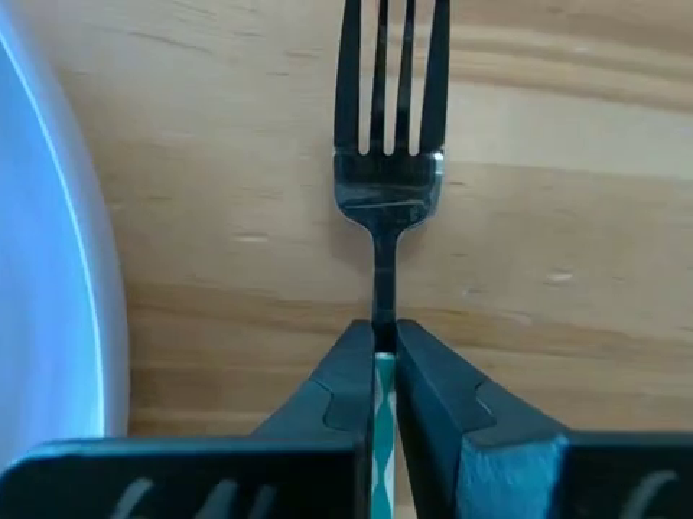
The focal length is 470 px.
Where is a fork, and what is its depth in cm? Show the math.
Pixel: (387, 182)
Edge pixels: (333, 171), (440, 177)
Span in pixels = √((440 − 333)² + (177 − 171)²) = 107 px
Physical span ≈ 2.3 cm
Distance = focal length × physical span / span in pixels = 470 × 2.3 / 107 = 10.1 cm
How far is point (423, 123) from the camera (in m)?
0.098
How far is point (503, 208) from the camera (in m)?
0.109
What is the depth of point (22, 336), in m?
0.119
